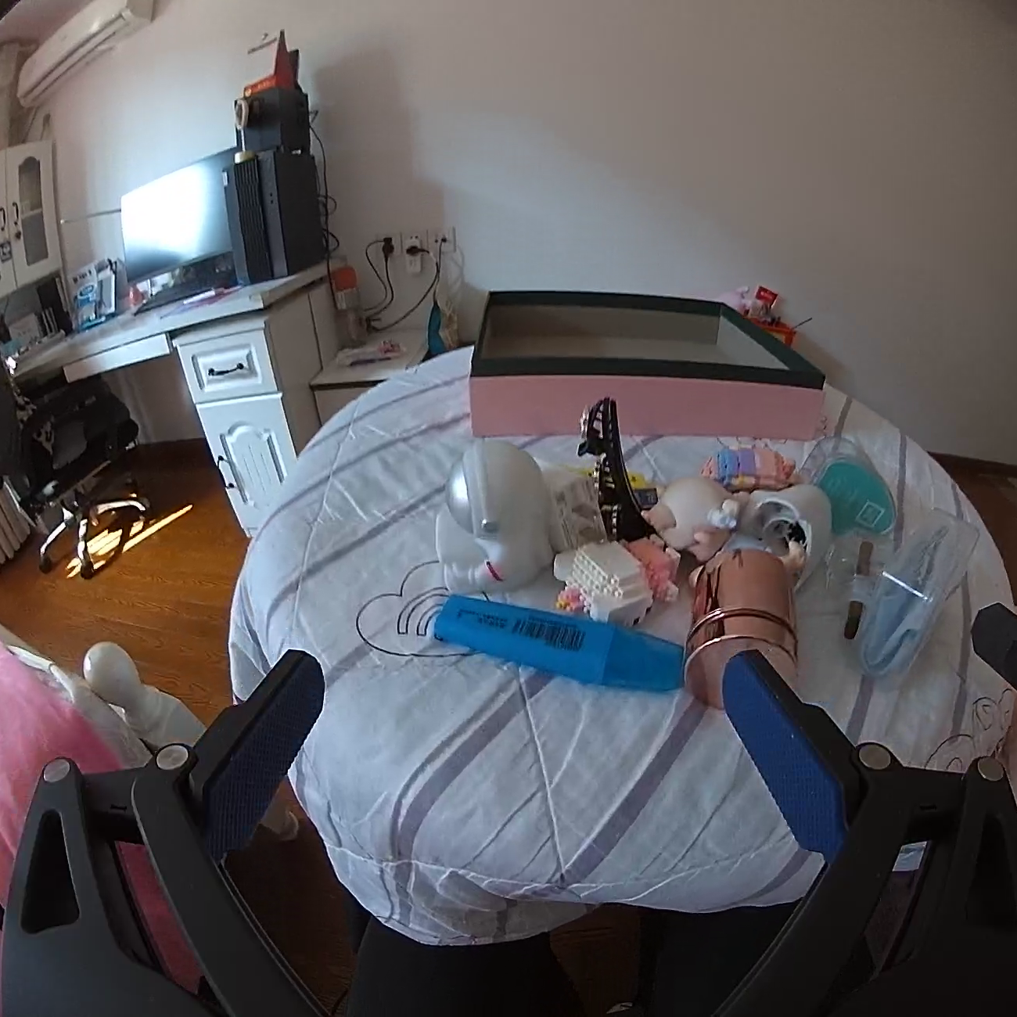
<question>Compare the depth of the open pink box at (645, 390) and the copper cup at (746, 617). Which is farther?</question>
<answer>the open pink box</answer>
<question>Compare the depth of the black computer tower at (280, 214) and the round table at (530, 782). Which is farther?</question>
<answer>the black computer tower</answer>
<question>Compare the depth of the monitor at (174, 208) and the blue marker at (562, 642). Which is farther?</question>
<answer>the monitor</answer>
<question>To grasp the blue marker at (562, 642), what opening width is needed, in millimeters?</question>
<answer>26 mm</answer>
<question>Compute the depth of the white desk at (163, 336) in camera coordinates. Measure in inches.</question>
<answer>37 in</answer>
